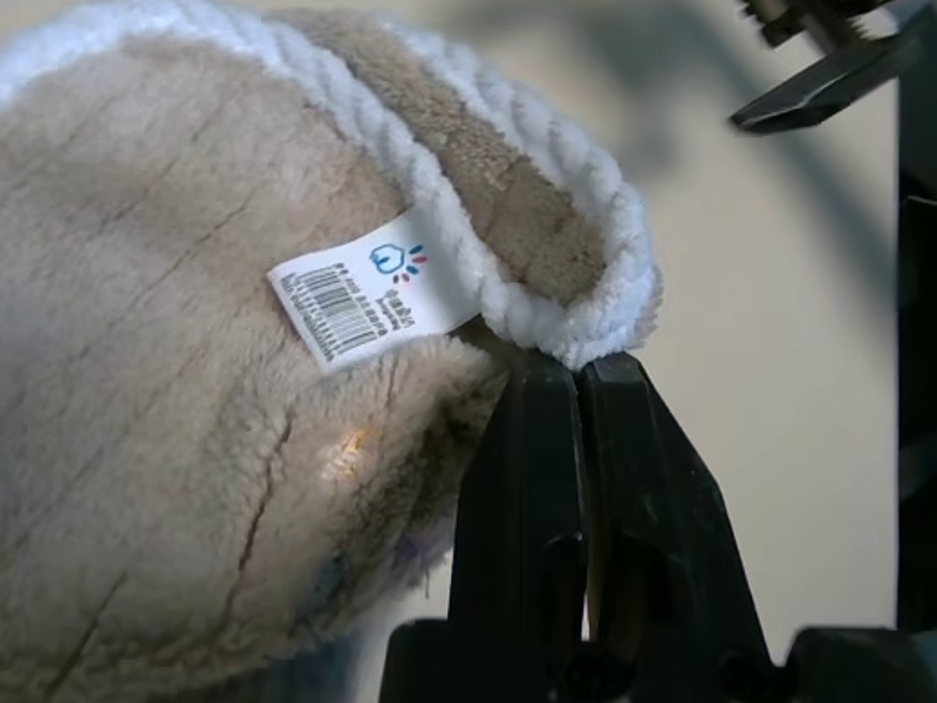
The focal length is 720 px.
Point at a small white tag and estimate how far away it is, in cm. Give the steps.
Position in the image: (354, 292)
Edges: (295, 327), (450, 261)
Apparent span = √((450 - 295)² + (327 - 261)²) = 168 px
Actual span ≈ 3.1 cm
Distance from the camera = focal length × actual span / apparent span = 720 × 3.1 / 168 = 13.3 cm
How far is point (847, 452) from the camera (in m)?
0.29
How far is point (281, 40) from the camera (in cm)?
15.0
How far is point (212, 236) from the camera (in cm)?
13.6
